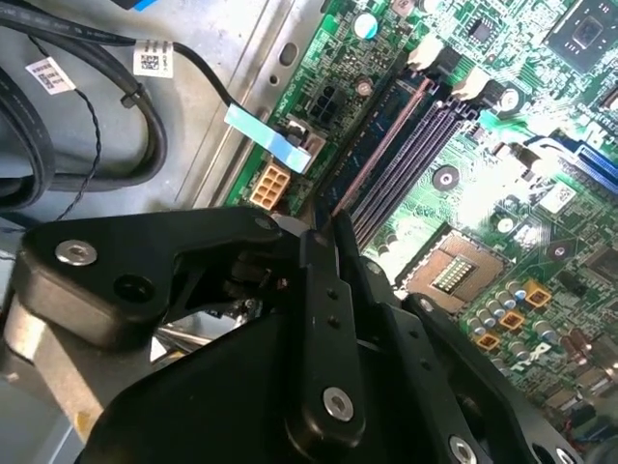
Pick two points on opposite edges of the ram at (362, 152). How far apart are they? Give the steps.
Actual size ≈ 5.9 cm
Edges: (324, 198), (427, 78)
Apparent size = sqrt((427 - 324)^2 + (198 - 78)^2) = 158 px
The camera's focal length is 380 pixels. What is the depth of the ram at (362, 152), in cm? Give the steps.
Depth = focal length * actual size / apparent size = 380 * 5.9 / 158 = 14.2 cm
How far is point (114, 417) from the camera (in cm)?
5.3
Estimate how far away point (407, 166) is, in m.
0.163
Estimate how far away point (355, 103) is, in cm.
15.3
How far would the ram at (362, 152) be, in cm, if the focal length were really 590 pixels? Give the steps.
Depth = focal length * actual size / apparent size = 590 * 5.9 / 158 = 22.0 cm
